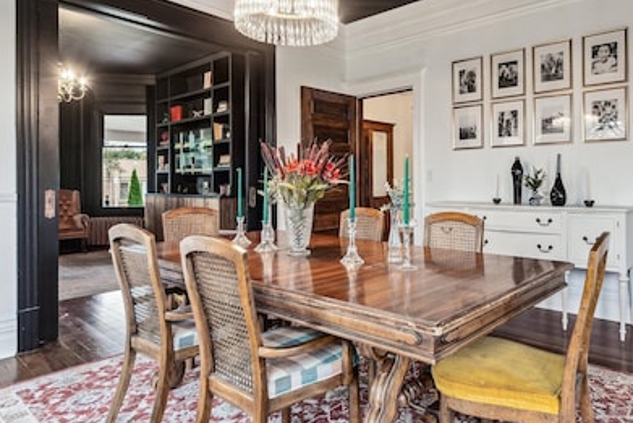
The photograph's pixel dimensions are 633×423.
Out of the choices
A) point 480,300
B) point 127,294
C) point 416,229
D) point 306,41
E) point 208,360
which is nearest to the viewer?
point 480,300

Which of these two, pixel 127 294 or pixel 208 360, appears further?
pixel 127 294

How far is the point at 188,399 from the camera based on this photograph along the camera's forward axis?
2626 millimetres

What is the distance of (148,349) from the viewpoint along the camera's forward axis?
224 centimetres

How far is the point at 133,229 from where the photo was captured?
6.69 ft

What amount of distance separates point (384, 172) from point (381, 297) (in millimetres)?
6268

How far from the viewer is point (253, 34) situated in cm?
292

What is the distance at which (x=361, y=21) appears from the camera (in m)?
5.09

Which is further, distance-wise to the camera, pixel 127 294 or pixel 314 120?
pixel 314 120

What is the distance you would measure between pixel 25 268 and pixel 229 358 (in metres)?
2.36

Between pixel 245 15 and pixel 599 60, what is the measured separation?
8.92 feet

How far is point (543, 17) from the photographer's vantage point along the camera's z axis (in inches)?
142

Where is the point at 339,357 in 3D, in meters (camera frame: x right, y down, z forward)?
(0.10, 0.55, 1.84)

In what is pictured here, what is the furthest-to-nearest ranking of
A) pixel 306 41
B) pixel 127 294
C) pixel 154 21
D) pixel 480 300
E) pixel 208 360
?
pixel 154 21, pixel 306 41, pixel 127 294, pixel 208 360, pixel 480 300

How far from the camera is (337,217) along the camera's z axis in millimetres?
5362

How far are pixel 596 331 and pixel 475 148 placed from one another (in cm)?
185

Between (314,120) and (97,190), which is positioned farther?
(97,190)

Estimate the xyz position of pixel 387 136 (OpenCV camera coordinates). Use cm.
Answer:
(122, -126, 763)

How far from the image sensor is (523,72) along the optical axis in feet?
12.3

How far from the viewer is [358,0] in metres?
4.48

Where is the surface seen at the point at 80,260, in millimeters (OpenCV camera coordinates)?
(-3206, 620, 7229)

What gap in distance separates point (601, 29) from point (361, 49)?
2670mm

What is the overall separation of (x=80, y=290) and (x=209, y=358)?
3939 millimetres
